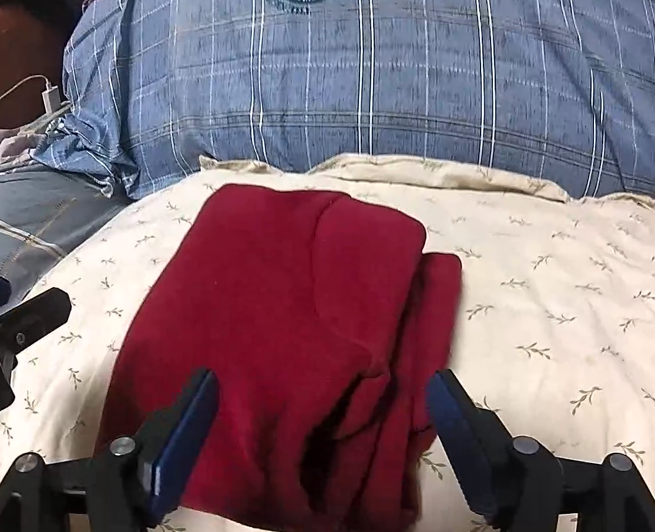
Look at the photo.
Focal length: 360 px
Q: Which is further off, the cream leaf-print pillow seen at (x=577, y=322) or the big blue plaid pillow seen at (x=401, y=70)?
A: the big blue plaid pillow
Q: Which is further off, the dark red garment seen at (x=289, y=299) or the spot at pixel (x=29, y=364)?
A: the spot at pixel (x=29, y=364)
Q: Which is further off, the spot at pixel (x=419, y=168) or the spot at pixel (x=85, y=434)?
A: the spot at pixel (x=419, y=168)
Q: Which is further off, the spot at pixel (x=250, y=442) or the spot at pixel (x=615, y=317)?
A: the spot at pixel (x=615, y=317)
Q: In this picture, how far from the camera is the spot at pixel (x=409, y=383)? Use cm. No need to be exact. Write numbers in words.
A: eighteen centimetres
Q: Check whether the distance from the camera to the spot at pixel (x=315, y=291) exceeds 9 centimetres.
A: yep
